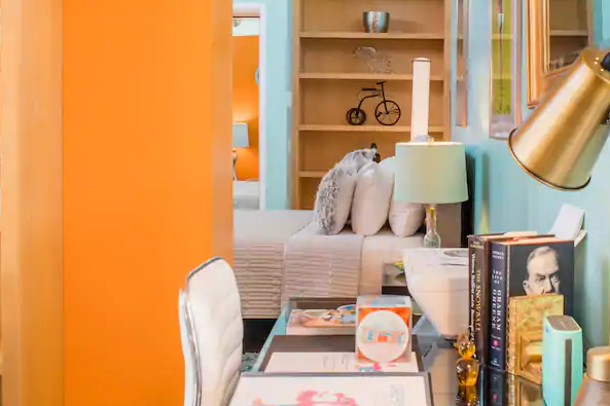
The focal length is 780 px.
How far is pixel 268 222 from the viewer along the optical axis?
15.6ft

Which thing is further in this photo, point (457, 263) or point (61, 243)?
point (61, 243)

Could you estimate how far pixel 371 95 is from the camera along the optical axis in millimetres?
6509

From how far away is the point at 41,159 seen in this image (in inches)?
99.2

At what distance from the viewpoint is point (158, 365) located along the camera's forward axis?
2.73m

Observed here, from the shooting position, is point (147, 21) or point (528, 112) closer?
point (528, 112)

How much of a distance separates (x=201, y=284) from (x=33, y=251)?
111cm

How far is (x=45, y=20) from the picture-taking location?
8.26 feet

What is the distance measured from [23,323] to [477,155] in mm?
2215

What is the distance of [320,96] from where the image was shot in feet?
21.5

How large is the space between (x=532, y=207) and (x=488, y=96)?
974 mm

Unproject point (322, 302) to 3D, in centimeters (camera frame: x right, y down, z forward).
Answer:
(5, 27, 218)

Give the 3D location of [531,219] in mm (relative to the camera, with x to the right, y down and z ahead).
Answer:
(683, 49, 2331)

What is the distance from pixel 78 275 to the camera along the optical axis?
8.94 ft

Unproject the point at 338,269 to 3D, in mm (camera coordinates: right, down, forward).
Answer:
(169, 324, 3847)

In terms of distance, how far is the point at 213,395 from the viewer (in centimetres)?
154

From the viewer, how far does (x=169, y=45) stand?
8.67ft

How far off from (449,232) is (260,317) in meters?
1.04

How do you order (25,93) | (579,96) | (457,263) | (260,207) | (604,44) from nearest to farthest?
(579,96), (604,44), (457,263), (25,93), (260,207)

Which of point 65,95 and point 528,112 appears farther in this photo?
point 65,95

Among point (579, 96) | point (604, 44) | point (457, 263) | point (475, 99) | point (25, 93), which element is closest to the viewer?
point (579, 96)

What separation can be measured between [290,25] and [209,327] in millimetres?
5016

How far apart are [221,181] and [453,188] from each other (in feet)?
3.19
